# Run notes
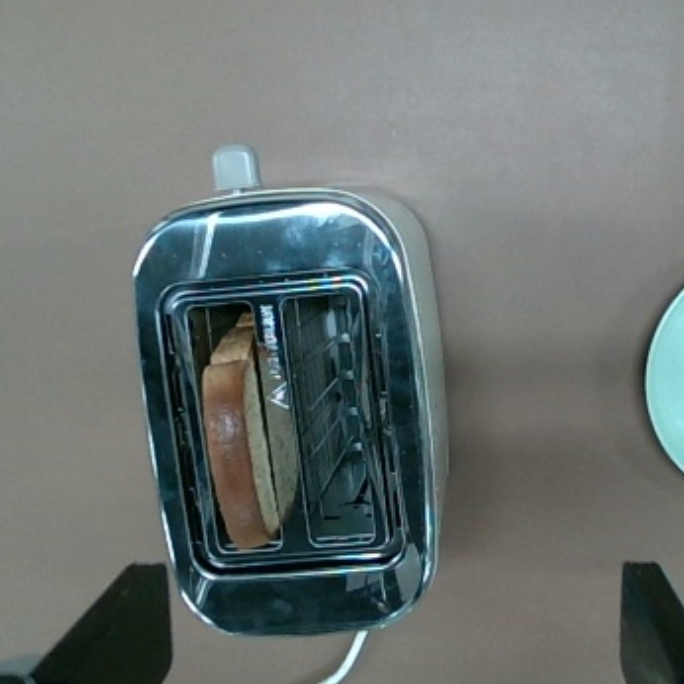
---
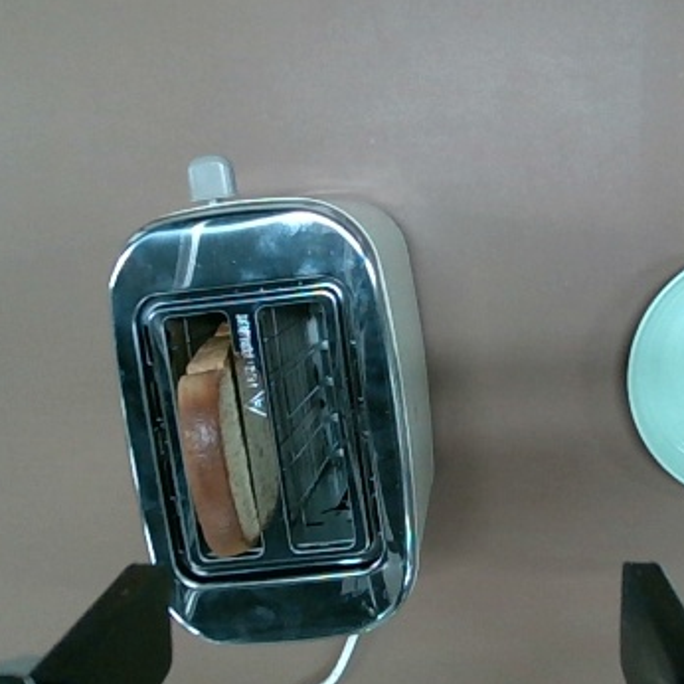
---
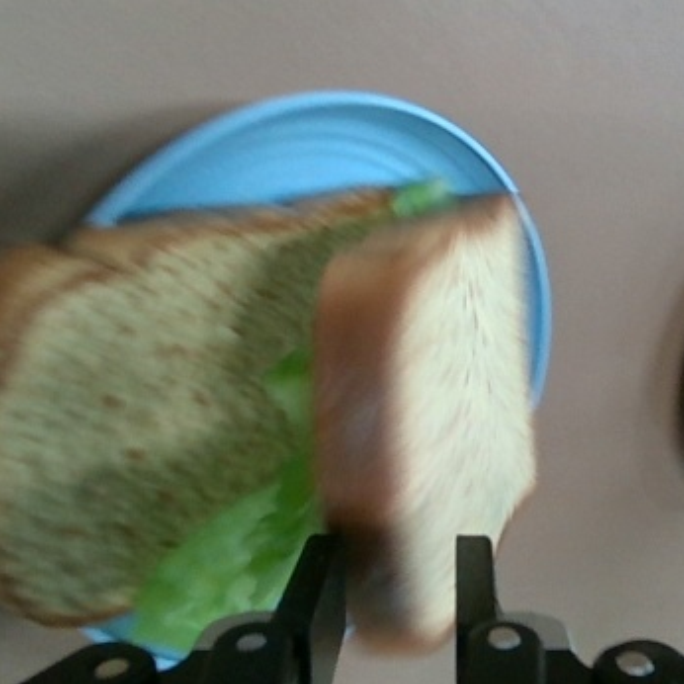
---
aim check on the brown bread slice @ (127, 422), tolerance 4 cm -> nope
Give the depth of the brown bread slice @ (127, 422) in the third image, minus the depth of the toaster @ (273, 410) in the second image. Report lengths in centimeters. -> -23.7 cm
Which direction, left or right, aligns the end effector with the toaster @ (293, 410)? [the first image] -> left
